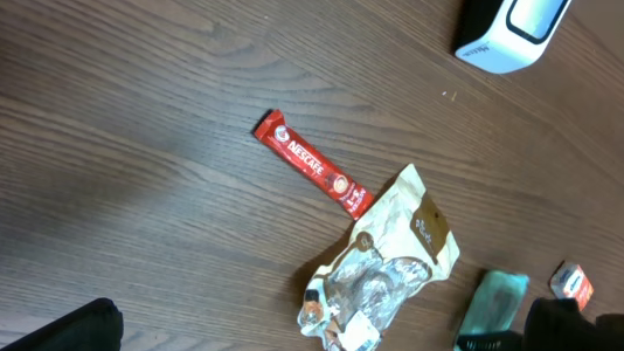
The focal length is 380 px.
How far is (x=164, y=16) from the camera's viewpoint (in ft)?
1.063

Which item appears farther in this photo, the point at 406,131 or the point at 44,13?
the point at 406,131

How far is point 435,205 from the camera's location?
0.469 metres

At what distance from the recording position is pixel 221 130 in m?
0.354

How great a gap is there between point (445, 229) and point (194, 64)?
35.0 cm

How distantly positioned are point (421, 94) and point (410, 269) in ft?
0.673

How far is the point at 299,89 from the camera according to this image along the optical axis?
0.383 meters

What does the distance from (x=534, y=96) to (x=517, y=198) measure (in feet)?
0.479

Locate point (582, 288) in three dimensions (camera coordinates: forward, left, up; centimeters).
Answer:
(60.1, -44.0, -18.3)

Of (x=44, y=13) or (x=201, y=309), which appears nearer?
(x=44, y=13)

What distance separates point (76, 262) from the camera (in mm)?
315

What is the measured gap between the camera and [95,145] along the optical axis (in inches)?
12.31

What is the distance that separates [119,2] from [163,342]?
11.77 inches

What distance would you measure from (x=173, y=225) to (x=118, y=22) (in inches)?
6.89

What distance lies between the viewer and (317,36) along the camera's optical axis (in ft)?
1.263

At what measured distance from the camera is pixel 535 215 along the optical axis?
563 mm

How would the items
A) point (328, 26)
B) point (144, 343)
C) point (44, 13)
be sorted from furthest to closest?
1. point (328, 26)
2. point (144, 343)
3. point (44, 13)

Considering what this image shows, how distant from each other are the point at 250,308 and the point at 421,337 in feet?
0.803

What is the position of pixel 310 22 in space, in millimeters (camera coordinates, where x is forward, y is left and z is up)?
(380, 2, 151)

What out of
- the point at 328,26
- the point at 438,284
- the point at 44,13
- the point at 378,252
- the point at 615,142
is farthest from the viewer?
the point at 615,142

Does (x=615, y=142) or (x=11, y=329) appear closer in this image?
(x=11, y=329)

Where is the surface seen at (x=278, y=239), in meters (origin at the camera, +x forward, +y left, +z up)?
(0.390, 0.034, -0.066)

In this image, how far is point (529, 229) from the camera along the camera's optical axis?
1.842 ft
